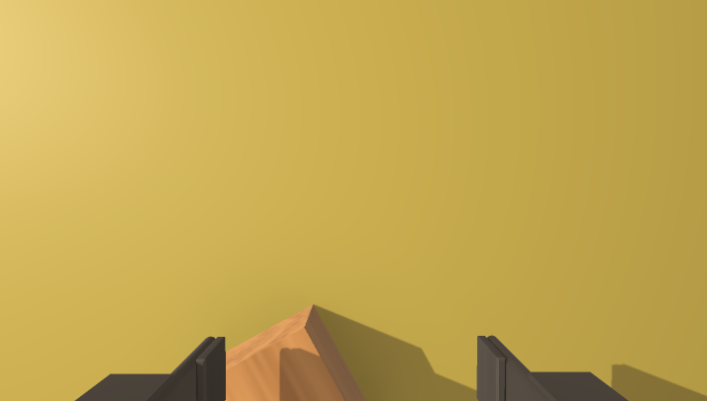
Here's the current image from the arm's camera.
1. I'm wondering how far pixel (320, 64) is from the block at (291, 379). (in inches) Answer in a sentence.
The block at (291, 379) and pixel (320, 64) sit about 4.4 inches from each other.
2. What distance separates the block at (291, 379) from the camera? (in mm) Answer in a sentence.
In camera coordinates, the block at (291, 379) has a depth of 117 millimetres.
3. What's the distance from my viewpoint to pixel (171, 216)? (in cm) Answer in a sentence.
Pixel (171, 216) lies at roughly 14.1 centimetres from the camera.
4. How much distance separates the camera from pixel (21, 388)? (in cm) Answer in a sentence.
In this image, the depth of pixel (21, 388) is roughly 14.3 centimetres.
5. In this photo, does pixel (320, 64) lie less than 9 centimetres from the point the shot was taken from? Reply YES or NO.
NO.
